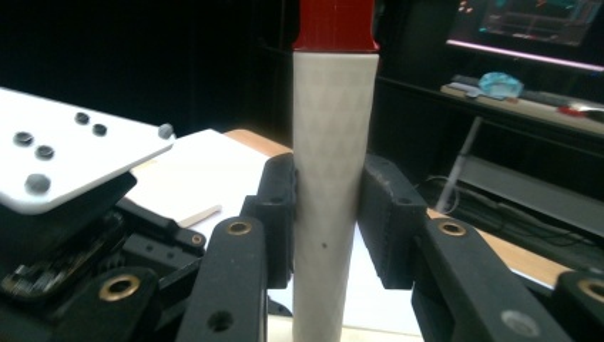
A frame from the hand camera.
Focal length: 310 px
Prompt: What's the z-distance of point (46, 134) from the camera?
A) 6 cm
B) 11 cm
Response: B)

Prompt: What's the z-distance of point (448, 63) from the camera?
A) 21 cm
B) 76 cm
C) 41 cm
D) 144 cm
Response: D)

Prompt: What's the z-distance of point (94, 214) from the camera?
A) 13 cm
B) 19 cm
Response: A)

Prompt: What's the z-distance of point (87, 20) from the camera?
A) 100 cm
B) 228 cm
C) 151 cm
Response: A)

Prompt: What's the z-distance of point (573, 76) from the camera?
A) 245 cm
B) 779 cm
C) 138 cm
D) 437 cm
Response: C)

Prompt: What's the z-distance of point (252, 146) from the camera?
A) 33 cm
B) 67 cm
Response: B)

